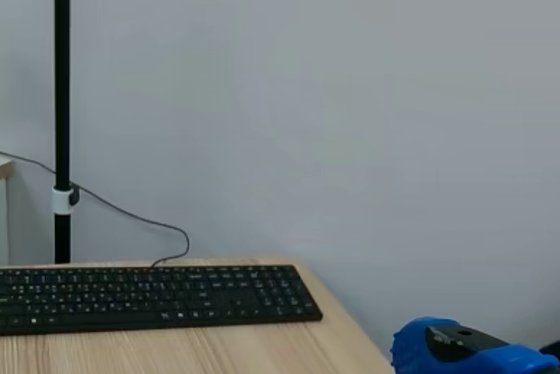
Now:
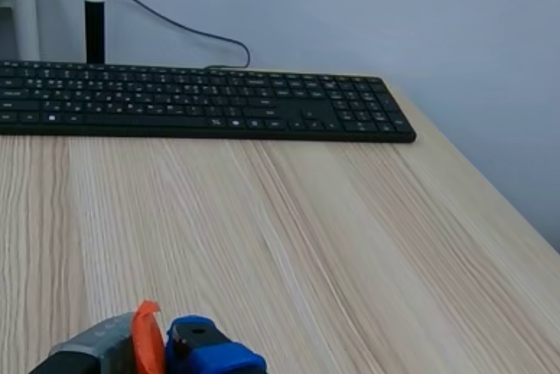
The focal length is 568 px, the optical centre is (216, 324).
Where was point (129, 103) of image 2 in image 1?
[95, 302]
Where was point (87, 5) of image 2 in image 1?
[56, 216]
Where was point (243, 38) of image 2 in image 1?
[183, 226]
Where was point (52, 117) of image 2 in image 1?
[34, 320]
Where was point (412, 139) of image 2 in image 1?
[319, 318]
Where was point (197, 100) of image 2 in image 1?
[148, 296]
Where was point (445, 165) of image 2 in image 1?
[346, 339]
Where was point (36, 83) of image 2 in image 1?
[19, 289]
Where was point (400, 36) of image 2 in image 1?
[307, 231]
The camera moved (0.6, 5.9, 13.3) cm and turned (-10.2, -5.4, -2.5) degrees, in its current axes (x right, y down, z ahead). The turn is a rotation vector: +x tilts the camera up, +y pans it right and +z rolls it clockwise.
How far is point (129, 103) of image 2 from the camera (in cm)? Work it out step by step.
In image 1: (95, 302)
Lens distortion: small
Without the rotation = (95, 302) rotated by (10.2, 5.4, 2.5) degrees = (151, 196)
Shift in y = 196 − 103 = 93 px
Pixels from centre = 196 − 324 = -128 px
Depth = (focal length × move down − pixels from centre × move ahead) ÷ shift = (568 × 5.9 − (-128) × 13.3) ÷ 93 = (3351.2 − (-1702.4)) ÷ 93 = 5053.6 ÷ 93 = 54.3 cm
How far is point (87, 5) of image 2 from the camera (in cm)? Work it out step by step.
In image 1: (56, 216)
Lens distortion: too large to triangulate
Depth by eye ≈ 61.1 cm
